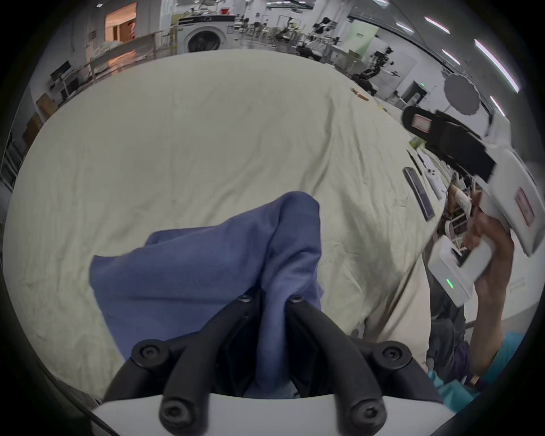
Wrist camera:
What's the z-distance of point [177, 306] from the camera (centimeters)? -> 9.2 centimeters
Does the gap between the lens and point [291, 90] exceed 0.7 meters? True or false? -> false
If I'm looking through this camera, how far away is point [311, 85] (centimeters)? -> 41.5 centimeters
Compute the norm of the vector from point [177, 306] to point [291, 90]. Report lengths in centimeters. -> 51.2 centimeters
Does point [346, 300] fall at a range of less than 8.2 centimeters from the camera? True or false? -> false
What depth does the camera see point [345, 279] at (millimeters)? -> 195 millimeters
